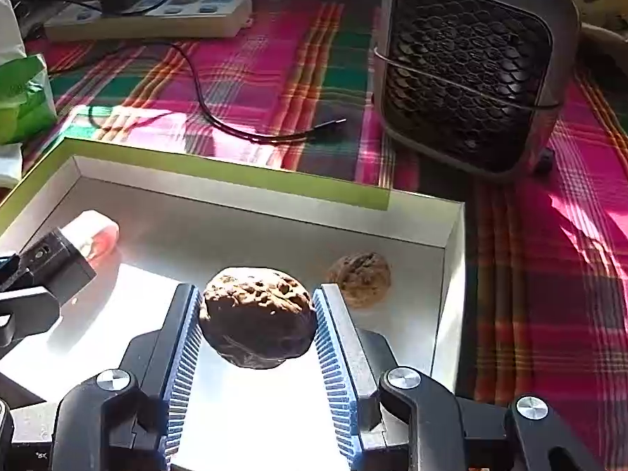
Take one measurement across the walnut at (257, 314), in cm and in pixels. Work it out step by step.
True span ≈ 2.7 cm
Endpoints: (257, 267), (257, 369)
Span in the image = 369 − 267 = 102 px
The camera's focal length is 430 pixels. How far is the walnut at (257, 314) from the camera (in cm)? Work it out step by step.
Depth = focal length × true span ÷ span in the image = 430 × 2.7 ÷ 102 = 11.4 cm
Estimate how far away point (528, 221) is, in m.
0.22
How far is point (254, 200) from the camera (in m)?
0.24
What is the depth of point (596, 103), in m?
0.31
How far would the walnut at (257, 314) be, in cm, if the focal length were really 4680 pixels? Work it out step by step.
Depth = focal length × true span ÷ span in the image = 4680 × 2.7 ÷ 102 = 123.9 cm
